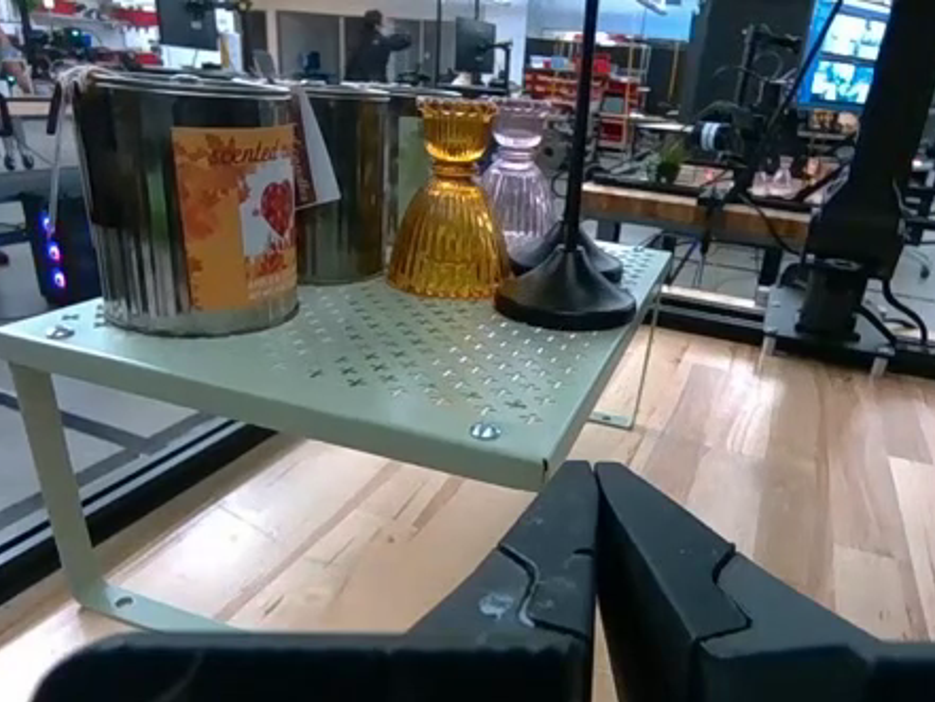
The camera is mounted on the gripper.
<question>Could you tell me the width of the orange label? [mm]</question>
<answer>43 mm</answer>
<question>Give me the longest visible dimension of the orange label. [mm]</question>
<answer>65 mm</answer>
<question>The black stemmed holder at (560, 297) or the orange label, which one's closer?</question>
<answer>the orange label</answer>
